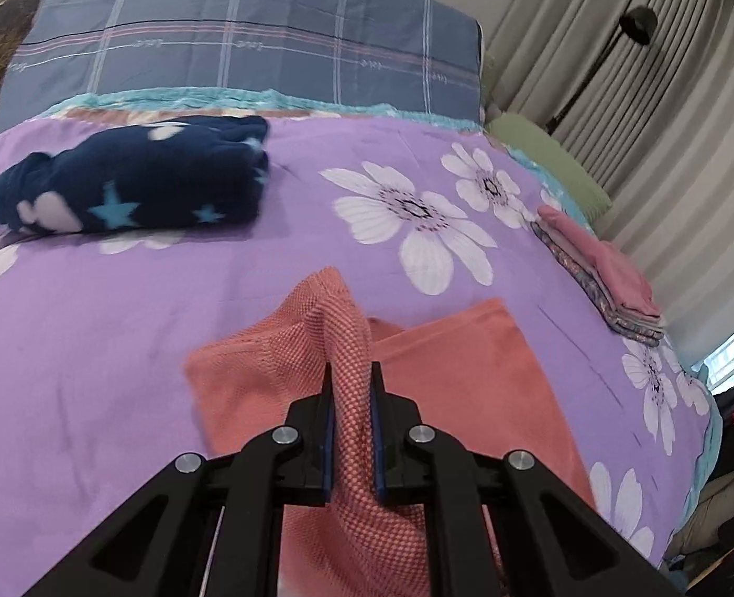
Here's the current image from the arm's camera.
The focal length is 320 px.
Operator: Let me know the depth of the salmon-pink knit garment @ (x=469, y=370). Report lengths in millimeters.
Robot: 262
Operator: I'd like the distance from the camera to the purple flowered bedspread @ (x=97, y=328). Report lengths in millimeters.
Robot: 170
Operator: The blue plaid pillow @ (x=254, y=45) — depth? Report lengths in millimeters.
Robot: 564
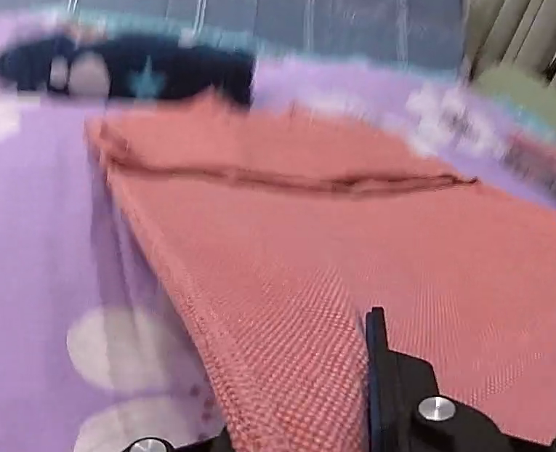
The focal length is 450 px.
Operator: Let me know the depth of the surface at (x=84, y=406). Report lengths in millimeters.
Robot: 226
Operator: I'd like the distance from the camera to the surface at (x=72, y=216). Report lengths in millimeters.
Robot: 341
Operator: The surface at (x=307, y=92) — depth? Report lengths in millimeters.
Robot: 755
